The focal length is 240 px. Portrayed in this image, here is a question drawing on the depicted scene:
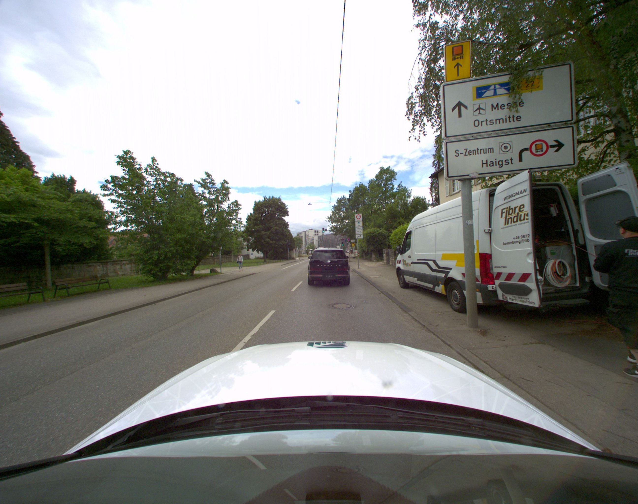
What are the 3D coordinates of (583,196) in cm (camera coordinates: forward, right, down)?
(416, 453, -93)

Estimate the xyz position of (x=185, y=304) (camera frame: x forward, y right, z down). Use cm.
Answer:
(809, -467, 179)

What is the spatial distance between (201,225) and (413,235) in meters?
14.7

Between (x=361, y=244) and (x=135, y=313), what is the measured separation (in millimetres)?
26846

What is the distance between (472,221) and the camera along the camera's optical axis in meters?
4.69

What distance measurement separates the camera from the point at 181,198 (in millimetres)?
14149

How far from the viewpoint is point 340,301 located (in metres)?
7.22

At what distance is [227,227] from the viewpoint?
17.7 metres

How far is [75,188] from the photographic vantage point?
16198mm

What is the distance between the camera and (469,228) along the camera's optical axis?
15.3 ft

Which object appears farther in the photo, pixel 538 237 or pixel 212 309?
pixel 212 309

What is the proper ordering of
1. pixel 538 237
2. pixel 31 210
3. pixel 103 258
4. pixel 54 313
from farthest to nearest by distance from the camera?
1. pixel 103 258
2. pixel 31 210
3. pixel 54 313
4. pixel 538 237

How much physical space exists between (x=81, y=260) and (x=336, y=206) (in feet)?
110

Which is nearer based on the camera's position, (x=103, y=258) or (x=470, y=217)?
(x=470, y=217)

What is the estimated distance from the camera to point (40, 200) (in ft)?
35.6

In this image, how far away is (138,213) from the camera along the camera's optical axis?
511 inches

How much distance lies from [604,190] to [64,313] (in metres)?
13.0

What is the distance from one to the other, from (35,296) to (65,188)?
8.92 metres

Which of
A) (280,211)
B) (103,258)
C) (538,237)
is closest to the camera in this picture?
(538,237)

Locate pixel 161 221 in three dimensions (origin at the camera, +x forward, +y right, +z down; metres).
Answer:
(14.75, -9.99, -1.76)

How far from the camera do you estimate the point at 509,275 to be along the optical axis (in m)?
3.86

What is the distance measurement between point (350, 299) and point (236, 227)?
15.1 m

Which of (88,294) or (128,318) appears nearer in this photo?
(128,318)
